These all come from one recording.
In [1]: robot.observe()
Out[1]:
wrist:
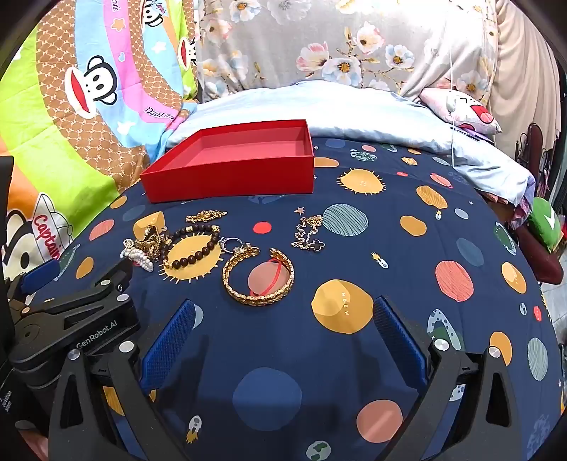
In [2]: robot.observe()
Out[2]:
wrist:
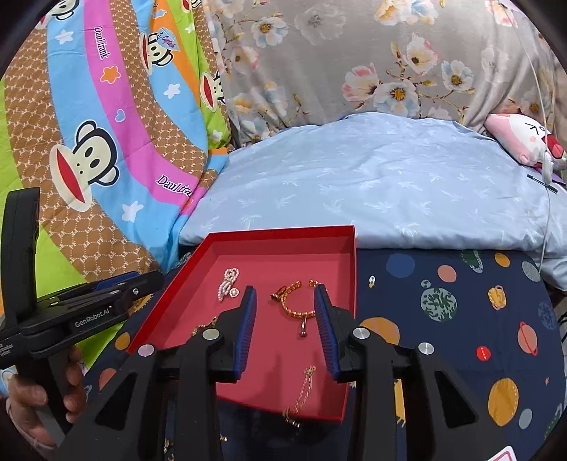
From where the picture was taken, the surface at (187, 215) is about 457 millimeters away.
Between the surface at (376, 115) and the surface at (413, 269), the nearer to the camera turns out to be the surface at (413, 269).
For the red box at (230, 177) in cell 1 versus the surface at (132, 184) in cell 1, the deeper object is the surface at (132, 184) in cell 1.
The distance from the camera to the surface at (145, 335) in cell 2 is 215 millimeters.
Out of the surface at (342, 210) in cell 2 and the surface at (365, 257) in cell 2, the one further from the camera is the surface at (342, 210) in cell 2.
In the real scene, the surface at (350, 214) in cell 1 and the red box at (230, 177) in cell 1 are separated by 148 millimeters, point to point.
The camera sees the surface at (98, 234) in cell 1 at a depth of 236 millimeters.
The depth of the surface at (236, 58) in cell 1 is 874 millimeters.
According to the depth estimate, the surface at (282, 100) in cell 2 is 899 millimeters from the camera.
